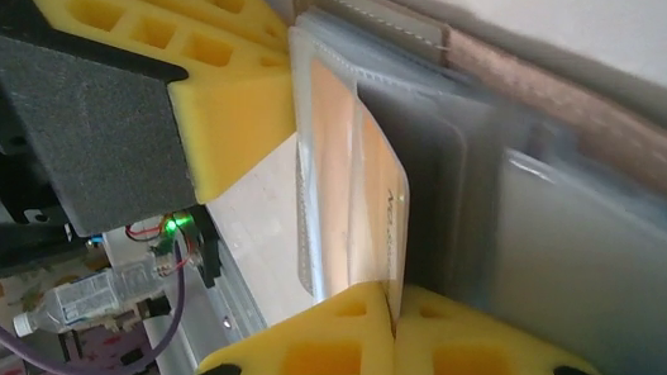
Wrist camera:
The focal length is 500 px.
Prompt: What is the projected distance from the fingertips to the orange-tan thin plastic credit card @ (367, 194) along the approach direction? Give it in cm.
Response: 0.9 cm

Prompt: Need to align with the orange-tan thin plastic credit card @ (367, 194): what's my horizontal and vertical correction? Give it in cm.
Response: 0.6 cm to the left, 2.0 cm up

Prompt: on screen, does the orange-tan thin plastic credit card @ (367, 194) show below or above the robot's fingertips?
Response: above

